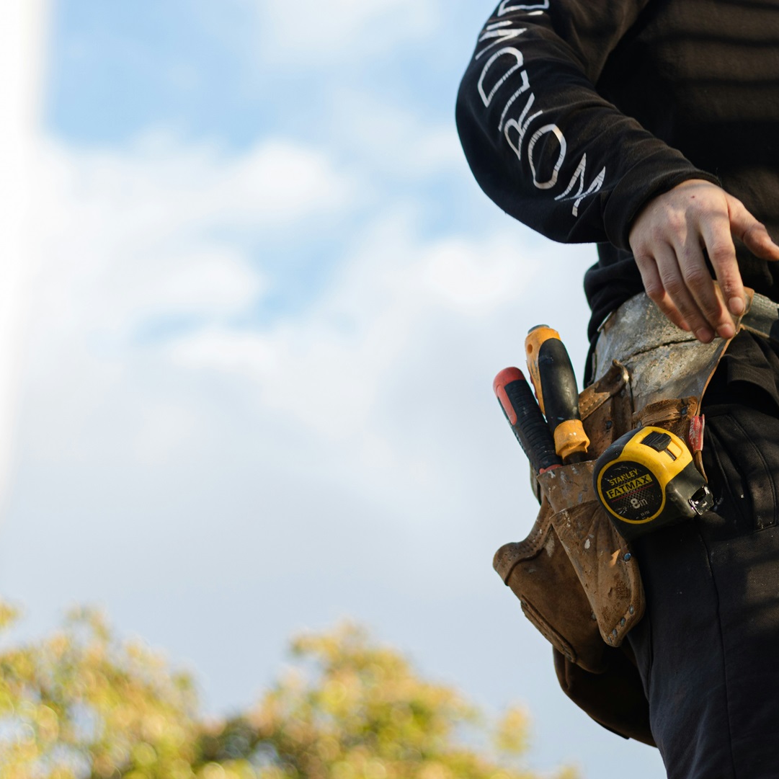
Question: Is the width of the black rubber grip seen at <526, 418> above 0.01 metres? Return a boolean.
Answer: True

Question: Along the viewing direction, how far away is the black rubber grip seen at <526, 418>? Use a full sentence.
Answer: In this image, the depth of the black rubber grip seen at <526, 418> is roughly 1.44 metres.

Question: Judging by the image, how wide do you think the screwdriver seen at <556, 392> is? Use a full sentence.
Answer: Edge to edge, the screwdriver seen at <556, 392> spans 0.03 metres.

Question: I'm about to grab the tape measure seen at <651, 482>. How wide is it? Use a full sentence.
Answer: From the image, the width of the tape measure seen at <651, 482> is estimated at 0.08 metres.

